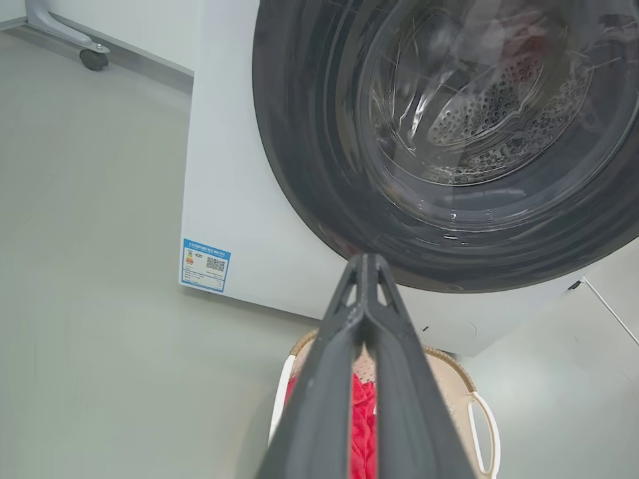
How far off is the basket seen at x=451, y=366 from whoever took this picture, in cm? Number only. 48.1
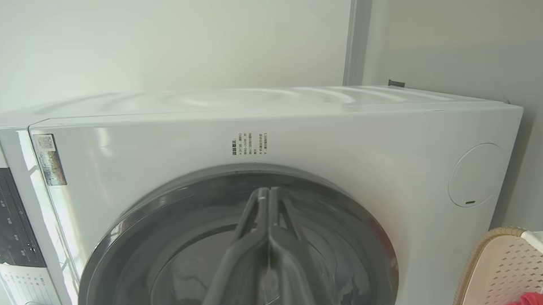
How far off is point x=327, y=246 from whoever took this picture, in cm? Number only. 41.6
